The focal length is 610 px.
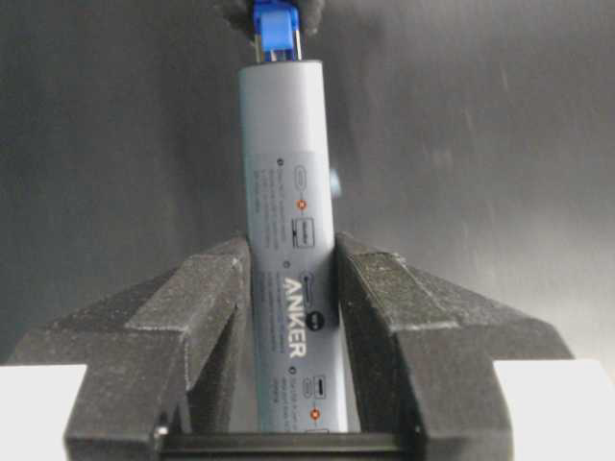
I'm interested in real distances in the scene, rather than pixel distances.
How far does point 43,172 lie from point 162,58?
5.8cm

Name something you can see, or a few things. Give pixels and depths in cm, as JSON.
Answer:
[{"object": "hub", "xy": [290, 260], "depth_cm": 14.7}]

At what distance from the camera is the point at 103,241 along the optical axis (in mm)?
217

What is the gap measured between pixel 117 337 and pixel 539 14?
17.7 centimetres

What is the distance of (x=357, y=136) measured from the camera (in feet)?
0.687

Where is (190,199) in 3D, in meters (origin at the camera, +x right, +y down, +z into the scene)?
(-0.037, -0.009, 0.212)

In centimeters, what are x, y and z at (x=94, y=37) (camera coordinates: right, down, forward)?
(-7.0, -6.5, 21.0)

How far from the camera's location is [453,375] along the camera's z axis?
7.8 cm

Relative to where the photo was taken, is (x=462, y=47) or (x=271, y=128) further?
(x=462, y=47)

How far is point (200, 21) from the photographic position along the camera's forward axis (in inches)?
8.26

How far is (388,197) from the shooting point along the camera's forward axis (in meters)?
0.212

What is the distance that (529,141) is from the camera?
8.13 inches

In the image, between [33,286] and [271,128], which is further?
[33,286]

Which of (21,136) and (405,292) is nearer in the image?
(405,292)

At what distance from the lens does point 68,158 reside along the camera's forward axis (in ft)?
0.702

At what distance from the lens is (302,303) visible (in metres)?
0.147

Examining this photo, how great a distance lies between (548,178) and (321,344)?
110mm

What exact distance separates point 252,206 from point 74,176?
0.094 m
